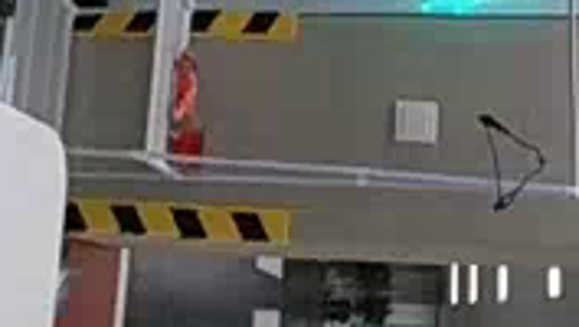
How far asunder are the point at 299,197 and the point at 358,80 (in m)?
0.407

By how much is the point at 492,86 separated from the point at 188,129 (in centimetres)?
91.3

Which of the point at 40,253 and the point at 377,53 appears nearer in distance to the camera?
the point at 40,253

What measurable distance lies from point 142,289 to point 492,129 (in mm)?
1961

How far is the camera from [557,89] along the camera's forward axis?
2108mm

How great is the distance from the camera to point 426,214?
2.066 meters

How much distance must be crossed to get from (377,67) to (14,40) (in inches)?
41.32

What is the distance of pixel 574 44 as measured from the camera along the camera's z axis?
1.965 m

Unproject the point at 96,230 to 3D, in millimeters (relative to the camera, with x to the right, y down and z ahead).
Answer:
(-600, 210, 2202)

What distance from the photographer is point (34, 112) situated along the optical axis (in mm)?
2040

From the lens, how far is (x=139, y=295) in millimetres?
3315

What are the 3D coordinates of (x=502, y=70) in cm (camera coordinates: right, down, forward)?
(64.0, -28.0, 214.0)

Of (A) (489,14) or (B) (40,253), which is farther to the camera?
(A) (489,14)

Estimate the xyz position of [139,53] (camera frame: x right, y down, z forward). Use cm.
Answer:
(-47.7, -34.6, 226.1)

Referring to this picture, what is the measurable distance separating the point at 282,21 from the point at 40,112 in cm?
78.9

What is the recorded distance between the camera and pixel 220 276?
5033 mm

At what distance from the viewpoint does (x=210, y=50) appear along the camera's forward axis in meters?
2.268

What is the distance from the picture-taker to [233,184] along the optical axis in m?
2.145

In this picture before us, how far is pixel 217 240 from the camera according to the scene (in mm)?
2159

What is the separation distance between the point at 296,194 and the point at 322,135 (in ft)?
0.650

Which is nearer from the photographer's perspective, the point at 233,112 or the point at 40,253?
the point at 40,253
